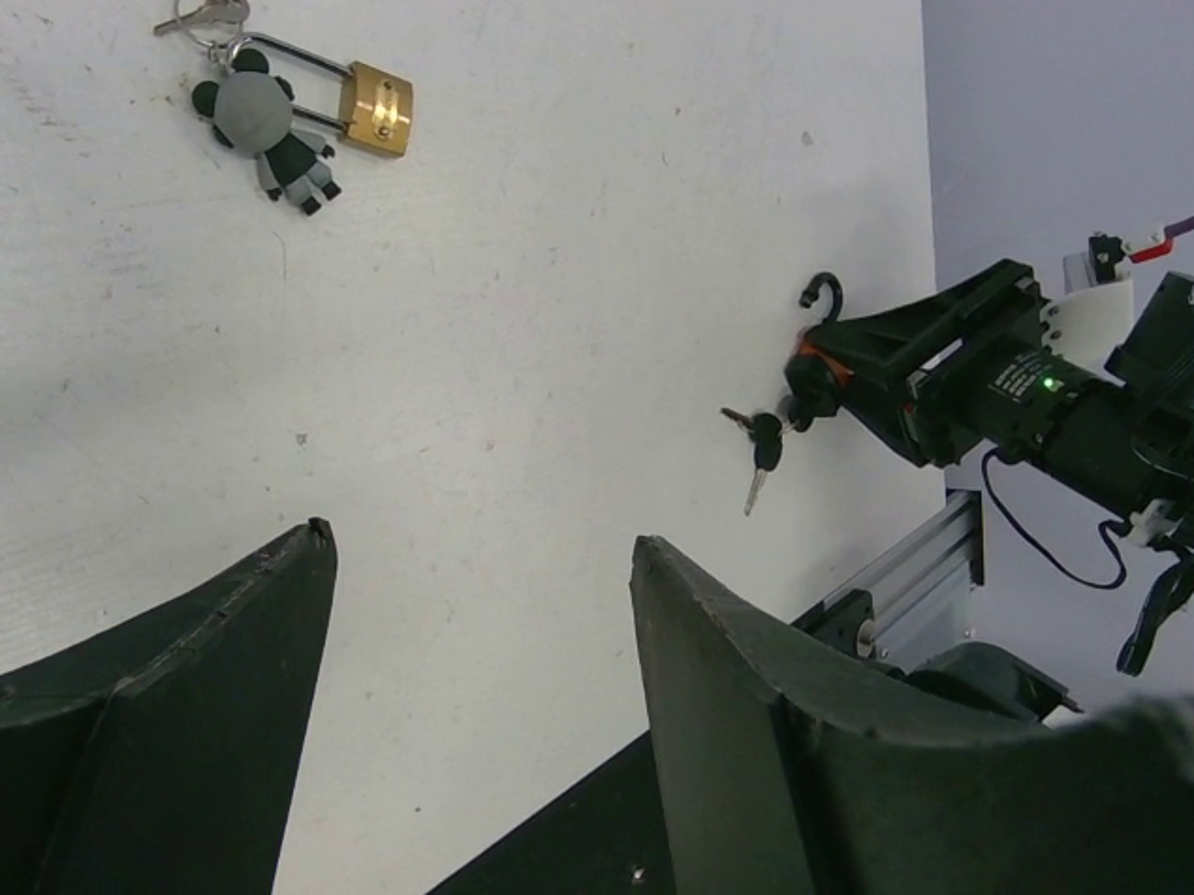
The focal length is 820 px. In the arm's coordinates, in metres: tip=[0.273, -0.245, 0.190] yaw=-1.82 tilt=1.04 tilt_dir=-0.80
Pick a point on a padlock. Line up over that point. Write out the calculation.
Padlock: pixel (375, 94)
Going straight down, the gripper lands at: (160, 476)
Offset right in the picture ≈ 0.078 m
Offset up in the picture ≈ 0.145 m
Picture right, in the arm's axes = (cos(yaw), sin(yaw)) = (cos(-1.82), sin(-1.82)) = (-0.247, -0.969)
Picture up, in the arm's axes = (-sin(yaw), cos(yaw)) = (0.969, -0.247)
Move = offset right · picture right + offset up · picture up = 0.078 · (-0.247, -0.969) + 0.145 · (0.969, -0.247) = (0.121, -0.111) m
Goal = tip + move = (0.273, -0.245) + (0.121, -0.111) = (0.394, -0.356) m
Distance to move = √(0.121² + (-0.111)²) = 0.164 m
Lined up to begin with (within 0.02 m)? 0.164 ≥ 0.02, so no
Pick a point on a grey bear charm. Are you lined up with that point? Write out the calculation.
Grey bear charm: pixel (243, 100)
Going straight down, the gripper lands at: (160, 476)
Offset right in the picture ≈ 0.022 m
Offset up in the picture ≈ 0.128 m
Picture right, in the arm's axes = (cos(yaw), sin(yaw)) = (cos(-1.82), sin(-1.82)) = (-0.247, -0.969)
Picture up, in the arm's axes = (-sin(yaw), cos(yaw)) = (0.969, -0.247)
Move = offset right · picture right + offset up · picture up = 0.022 · (-0.247, -0.969) + 0.128 · (0.969, -0.247) = (0.119, -0.053) m
Goal = tip + move = (0.273, -0.245) + (0.119, -0.053) = (0.392, -0.298) m
Distance to move = √(0.119² + (-0.053)²) = 0.130 m
Lined up (within 0.02 m)? 0.130 ≥ 0.02, so no
